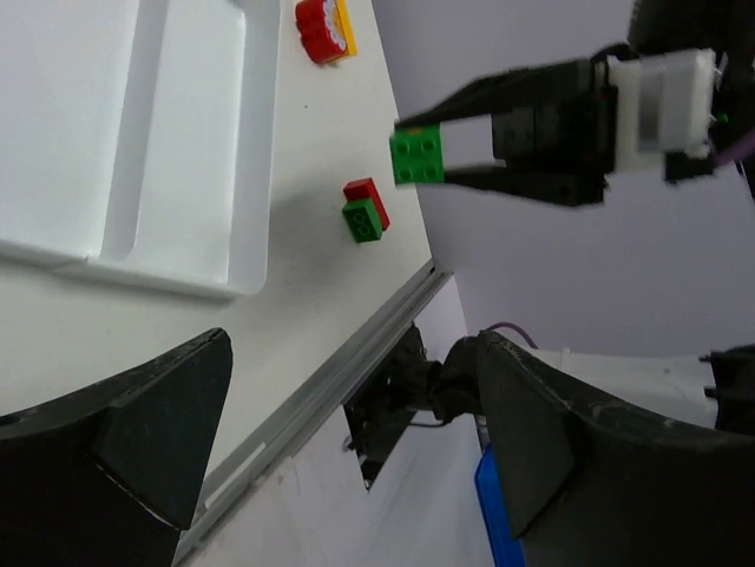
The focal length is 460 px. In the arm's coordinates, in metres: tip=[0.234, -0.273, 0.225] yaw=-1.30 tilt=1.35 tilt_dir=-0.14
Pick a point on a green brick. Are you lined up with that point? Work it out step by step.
Green brick: at (415, 148)
Spot straight below the gripper: (25, 360)
Offset right in the image ≈ 0.111 m
Offset up in the image ≈ 0.129 m
Image right, in the arm's axes = (cos(yaw), sin(yaw)) = (cos(-1.30), sin(-1.30)) = (0.267, -0.964)
Image up, in the arm's axes = (-sin(yaw), cos(yaw)) = (0.964, 0.267)
Move = offset right × image right + offset up × image up = 0.111 × (0.267, -0.964) + 0.129 × (0.964, 0.267) = (0.154, -0.073) m
Target = tip + move = (0.234, -0.273) + (0.154, -0.073) = (0.388, -0.346) m
Distance to move = √(0.154² + (-0.073)²) = 0.170 m
Lined up (within 0.02 m)? 0.170 ≥ 0.02, so no
